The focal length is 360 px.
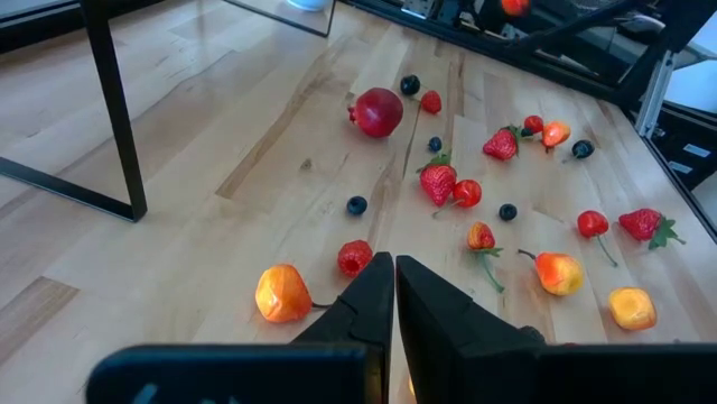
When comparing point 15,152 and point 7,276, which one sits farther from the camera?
point 15,152

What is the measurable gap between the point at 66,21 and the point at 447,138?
433 mm

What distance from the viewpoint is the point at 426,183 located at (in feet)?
1.103

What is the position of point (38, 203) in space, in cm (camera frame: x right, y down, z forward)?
(-21.0, -0.1, 23.3)

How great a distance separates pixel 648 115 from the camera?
625 millimetres

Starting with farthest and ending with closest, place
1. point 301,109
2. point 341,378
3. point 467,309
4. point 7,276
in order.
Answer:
point 301,109 > point 7,276 > point 467,309 > point 341,378

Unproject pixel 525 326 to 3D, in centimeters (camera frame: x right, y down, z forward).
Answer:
(12.2, 8.9, 26.8)

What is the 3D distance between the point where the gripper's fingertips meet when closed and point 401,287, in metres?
0.018

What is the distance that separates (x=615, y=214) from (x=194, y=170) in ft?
1.432

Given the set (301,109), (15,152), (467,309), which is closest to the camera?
(467,309)

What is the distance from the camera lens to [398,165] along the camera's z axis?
364 millimetres

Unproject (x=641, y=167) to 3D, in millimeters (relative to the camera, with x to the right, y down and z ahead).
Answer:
(388, -52, 498)

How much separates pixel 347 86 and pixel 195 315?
0.323 metres

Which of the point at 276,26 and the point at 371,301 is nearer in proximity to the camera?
the point at 371,301

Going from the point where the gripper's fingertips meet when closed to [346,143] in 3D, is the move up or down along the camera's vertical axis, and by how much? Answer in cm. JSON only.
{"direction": "up", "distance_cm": 8.2}

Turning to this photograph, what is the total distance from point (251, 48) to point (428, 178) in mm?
284

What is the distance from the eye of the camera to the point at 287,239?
0.266 metres

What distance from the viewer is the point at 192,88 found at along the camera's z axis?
1.193 feet

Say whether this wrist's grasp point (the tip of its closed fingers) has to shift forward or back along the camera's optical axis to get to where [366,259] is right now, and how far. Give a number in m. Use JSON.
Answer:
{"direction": "forward", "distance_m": 0.142}

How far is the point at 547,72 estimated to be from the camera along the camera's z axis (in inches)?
26.95

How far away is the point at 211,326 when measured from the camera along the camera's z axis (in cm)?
20.9

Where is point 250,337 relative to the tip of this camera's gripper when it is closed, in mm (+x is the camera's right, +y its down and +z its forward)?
(-75, 57, 100)

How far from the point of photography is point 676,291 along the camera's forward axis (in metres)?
0.340

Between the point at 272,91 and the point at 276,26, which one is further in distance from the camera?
the point at 276,26

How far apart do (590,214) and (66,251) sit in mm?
425

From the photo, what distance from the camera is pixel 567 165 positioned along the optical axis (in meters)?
0.453

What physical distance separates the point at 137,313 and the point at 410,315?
18.5 cm
